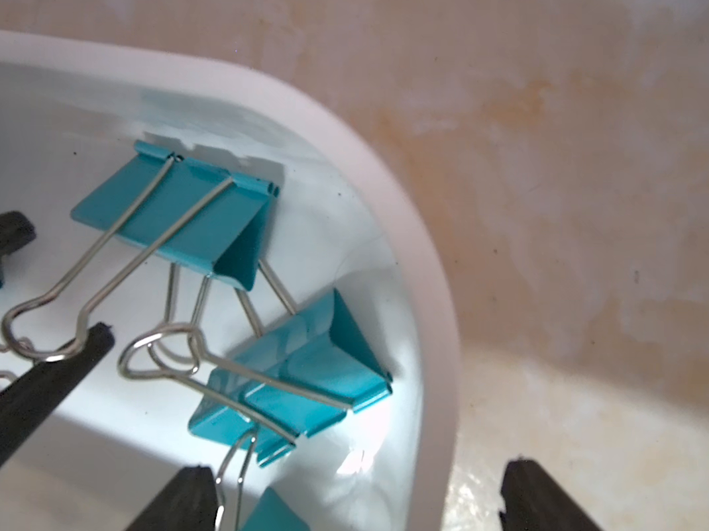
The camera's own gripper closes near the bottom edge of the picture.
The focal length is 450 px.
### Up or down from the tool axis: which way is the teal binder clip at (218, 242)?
up

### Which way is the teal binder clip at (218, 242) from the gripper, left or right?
left

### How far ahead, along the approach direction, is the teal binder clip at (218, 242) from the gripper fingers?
61 mm

